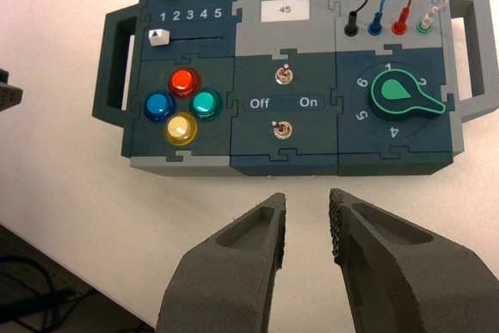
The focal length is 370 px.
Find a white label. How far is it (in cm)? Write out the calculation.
Location: (287, 9)
Edges: (261, 11), (309, 9)
Span in the image = sqrt((309 - 261)**2 + (11 - 9)**2) = 48 px
Physical span ~ 4.9 cm
Distance from the camera = focal length * physical span / span in the image = 370 * 4.9 / 48 = 37.8 cm
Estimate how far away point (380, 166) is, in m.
0.329
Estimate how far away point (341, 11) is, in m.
0.356
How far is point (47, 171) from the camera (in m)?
0.457
